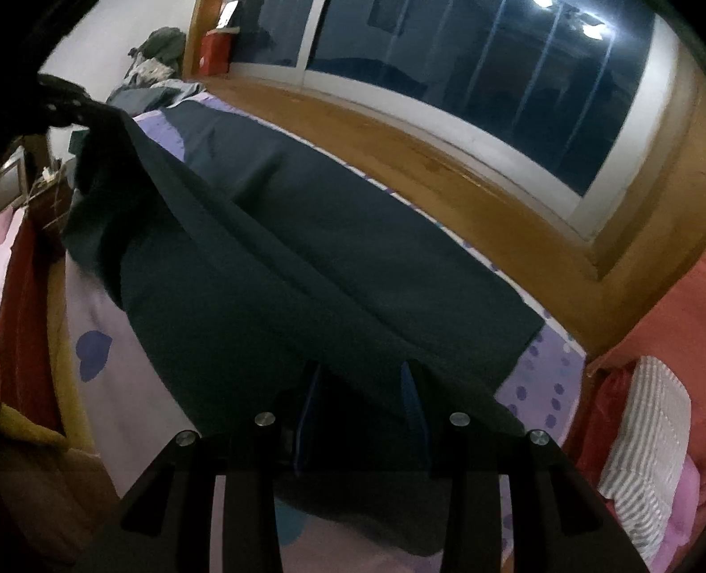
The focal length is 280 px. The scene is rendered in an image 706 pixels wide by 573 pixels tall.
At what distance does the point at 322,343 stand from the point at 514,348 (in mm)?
163

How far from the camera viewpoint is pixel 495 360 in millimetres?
189

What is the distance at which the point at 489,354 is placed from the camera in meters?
0.191

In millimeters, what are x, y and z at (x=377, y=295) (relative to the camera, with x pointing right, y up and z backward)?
(19, -7, -218)

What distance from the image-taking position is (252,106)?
0.510 metres

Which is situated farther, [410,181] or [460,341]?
[410,181]

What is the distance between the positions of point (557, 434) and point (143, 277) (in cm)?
37.3

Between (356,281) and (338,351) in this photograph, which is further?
(356,281)

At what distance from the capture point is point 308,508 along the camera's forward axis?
0.330ft

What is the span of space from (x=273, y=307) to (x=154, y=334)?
0.091 m

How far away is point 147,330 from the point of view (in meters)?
0.150

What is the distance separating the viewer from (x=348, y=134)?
374 mm

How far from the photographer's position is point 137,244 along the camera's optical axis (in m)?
0.189

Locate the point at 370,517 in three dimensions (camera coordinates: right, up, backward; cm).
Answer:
(0.8, -11.5, -10.1)

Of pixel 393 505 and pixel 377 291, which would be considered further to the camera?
pixel 377 291

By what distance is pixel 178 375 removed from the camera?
13.6 cm

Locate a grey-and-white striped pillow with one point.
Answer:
(652, 443)

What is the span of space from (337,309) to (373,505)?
4.31 inches
